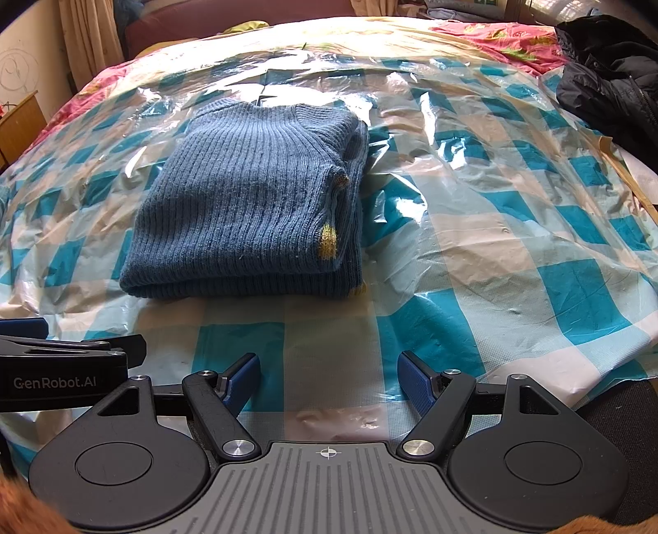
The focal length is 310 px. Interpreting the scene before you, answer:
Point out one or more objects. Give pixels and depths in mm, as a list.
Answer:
- folded blue sweater [246,205]: 184 mm
- bed [534,246]: 165 mm

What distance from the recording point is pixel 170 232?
188 millimetres

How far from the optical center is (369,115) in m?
0.326

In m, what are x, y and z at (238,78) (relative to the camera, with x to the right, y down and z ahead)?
(-0.159, -0.355, 0.428)

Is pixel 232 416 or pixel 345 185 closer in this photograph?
pixel 232 416

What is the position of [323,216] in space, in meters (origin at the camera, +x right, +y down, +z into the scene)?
(-0.004, -0.037, 0.165)

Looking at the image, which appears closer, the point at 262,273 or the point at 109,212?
the point at 262,273

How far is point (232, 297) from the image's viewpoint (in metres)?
0.196

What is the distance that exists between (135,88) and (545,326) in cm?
74.8

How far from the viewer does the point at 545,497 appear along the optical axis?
1.39 inches

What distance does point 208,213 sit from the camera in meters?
0.186

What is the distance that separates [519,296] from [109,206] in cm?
38.4

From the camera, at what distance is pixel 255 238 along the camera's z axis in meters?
0.167

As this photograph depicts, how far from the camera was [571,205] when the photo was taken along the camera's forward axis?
9.72 inches

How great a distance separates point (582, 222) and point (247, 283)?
12.45 inches

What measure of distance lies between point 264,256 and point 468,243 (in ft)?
0.404

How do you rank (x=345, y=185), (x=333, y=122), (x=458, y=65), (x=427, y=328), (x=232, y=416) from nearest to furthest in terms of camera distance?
(x=232, y=416) → (x=427, y=328) → (x=345, y=185) → (x=333, y=122) → (x=458, y=65)

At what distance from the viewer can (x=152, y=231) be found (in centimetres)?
18.9
